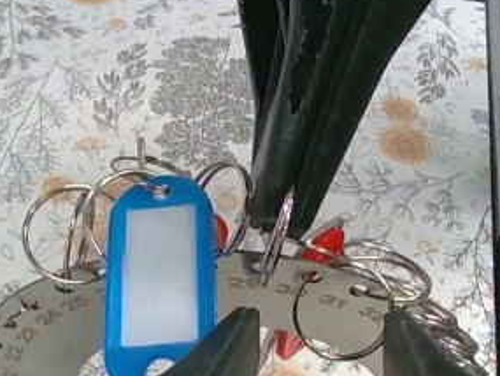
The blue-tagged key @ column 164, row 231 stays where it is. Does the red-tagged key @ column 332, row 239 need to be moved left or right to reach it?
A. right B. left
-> B.
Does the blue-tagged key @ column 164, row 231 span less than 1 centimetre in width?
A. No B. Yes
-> A.
